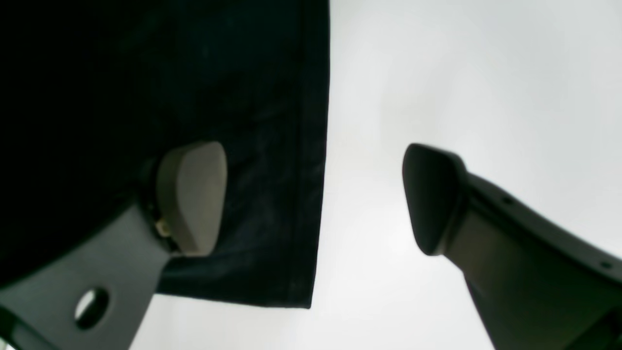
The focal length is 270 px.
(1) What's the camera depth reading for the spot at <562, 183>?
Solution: 255mm
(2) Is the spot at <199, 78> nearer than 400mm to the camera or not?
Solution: Yep
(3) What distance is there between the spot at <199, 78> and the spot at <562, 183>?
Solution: 332mm
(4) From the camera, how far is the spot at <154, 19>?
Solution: 193mm
